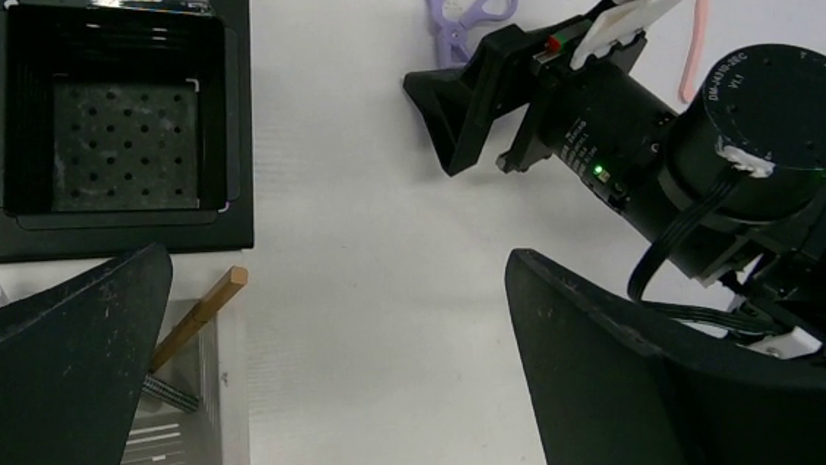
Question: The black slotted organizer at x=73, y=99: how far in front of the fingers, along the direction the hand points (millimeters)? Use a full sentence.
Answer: In the pointing direction, the distance still to close between the jaws and the black slotted organizer at x=73, y=99 is 142 millimeters.

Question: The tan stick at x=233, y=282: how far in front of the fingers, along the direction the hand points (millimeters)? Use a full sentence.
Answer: In the pointing direction, the distance still to close between the jaws and the tan stick at x=233, y=282 is 16 millimeters.

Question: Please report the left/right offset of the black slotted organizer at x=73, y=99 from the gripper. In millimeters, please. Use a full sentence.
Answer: The TCP must translate sideways to align with the black slotted organizer at x=73, y=99, by 143 millimeters left.

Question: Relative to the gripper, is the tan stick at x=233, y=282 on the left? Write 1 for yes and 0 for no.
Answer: 1

